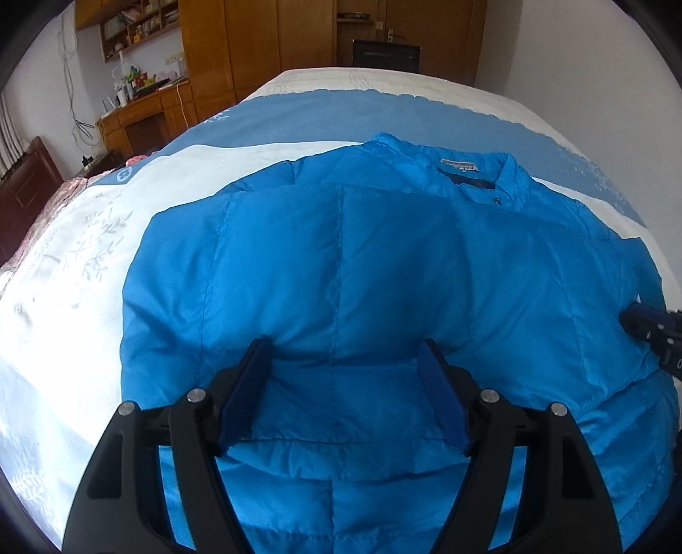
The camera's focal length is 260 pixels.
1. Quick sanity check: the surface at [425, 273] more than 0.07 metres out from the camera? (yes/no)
yes
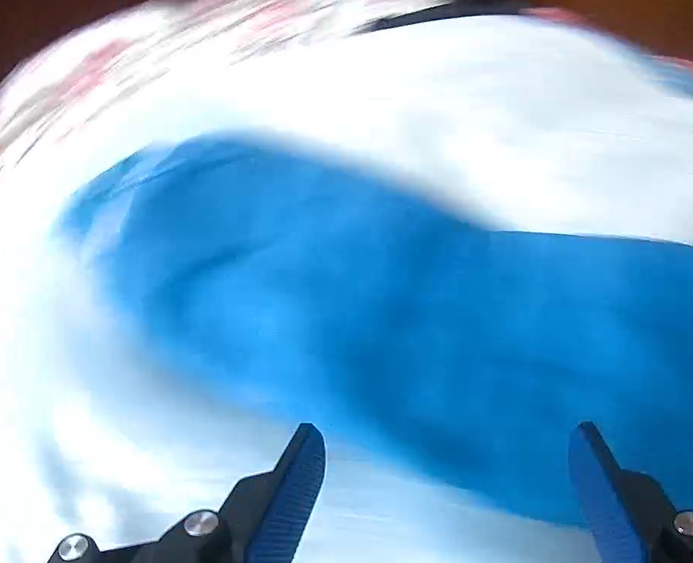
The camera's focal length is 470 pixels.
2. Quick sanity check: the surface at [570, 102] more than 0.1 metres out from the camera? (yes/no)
yes
